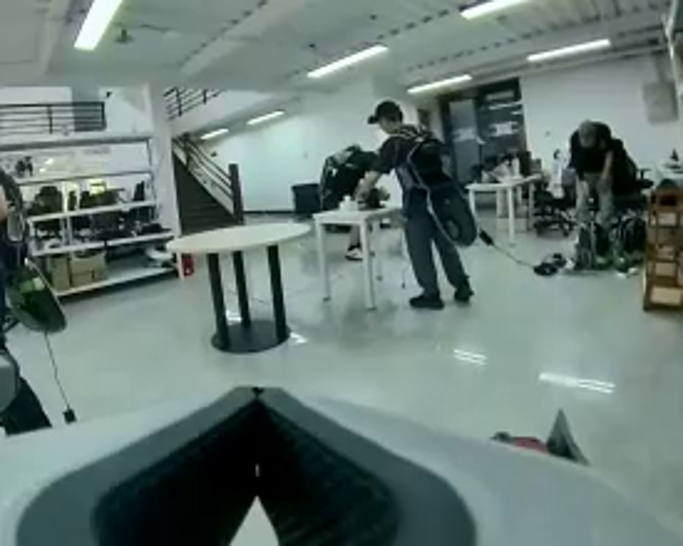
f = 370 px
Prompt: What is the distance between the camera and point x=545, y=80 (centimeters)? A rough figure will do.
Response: 494 cm

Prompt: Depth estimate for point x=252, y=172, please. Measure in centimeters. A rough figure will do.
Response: 515 cm

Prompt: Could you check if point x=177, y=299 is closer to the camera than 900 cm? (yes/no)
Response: Yes

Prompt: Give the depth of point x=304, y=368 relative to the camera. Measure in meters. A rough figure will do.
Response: 2.18 m

